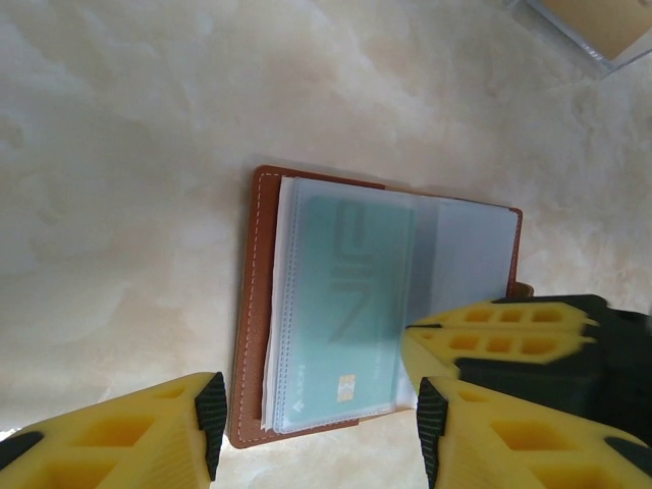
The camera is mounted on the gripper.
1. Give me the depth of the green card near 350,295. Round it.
Along the camera's viewing axis, the green card near 350,295 is 6 inches out.
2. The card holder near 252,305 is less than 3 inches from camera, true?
no
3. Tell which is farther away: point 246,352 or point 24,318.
In this photo, of point 246,352 and point 24,318, the more distant one is point 246,352.
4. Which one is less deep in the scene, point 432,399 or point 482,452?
Of the two, point 432,399 and point 482,452, the one nearest the camera is point 482,452.
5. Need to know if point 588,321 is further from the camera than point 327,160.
no
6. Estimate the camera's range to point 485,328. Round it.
The estimated depth of point 485,328 from the camera is 6 inches.
